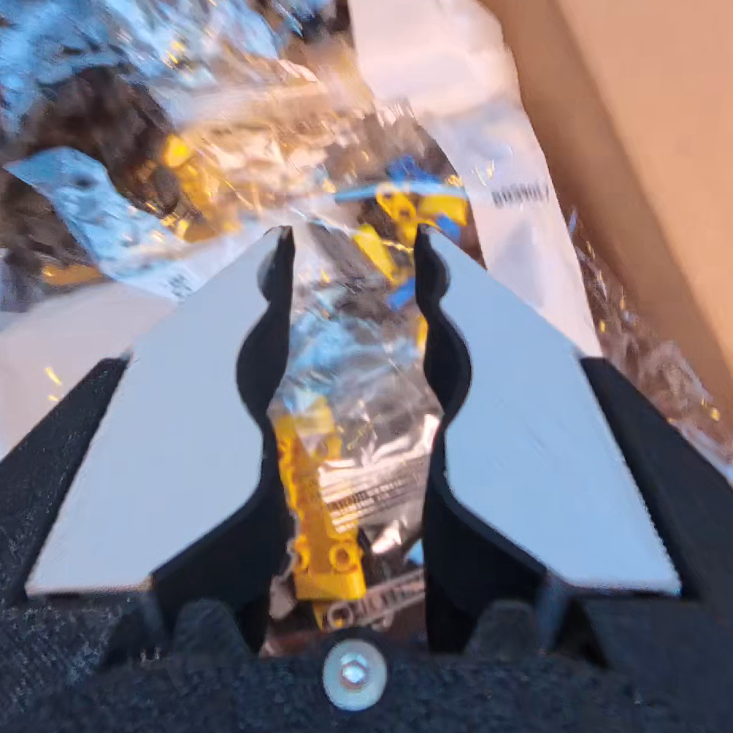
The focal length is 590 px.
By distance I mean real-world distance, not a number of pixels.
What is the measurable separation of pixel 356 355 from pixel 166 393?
0.104 m

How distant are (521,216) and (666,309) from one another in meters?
0.057

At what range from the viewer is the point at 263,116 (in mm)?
183

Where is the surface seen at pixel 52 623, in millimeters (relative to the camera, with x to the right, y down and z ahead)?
(-32, 25, 63)

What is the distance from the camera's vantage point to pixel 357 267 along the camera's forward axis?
189mm

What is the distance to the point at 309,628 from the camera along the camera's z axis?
19.0 cm

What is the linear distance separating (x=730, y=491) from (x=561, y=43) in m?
0.165

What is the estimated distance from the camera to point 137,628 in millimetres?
64

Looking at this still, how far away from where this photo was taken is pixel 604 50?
0.178 m

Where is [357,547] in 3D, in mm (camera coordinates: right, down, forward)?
(-3, 52, 185)

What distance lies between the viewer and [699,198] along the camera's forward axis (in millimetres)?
179

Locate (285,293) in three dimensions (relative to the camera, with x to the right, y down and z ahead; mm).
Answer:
(-18, -17, 124)

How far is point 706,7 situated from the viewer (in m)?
0.172

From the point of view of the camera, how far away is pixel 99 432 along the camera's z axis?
0.082 meters

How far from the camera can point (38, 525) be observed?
0.232 ft
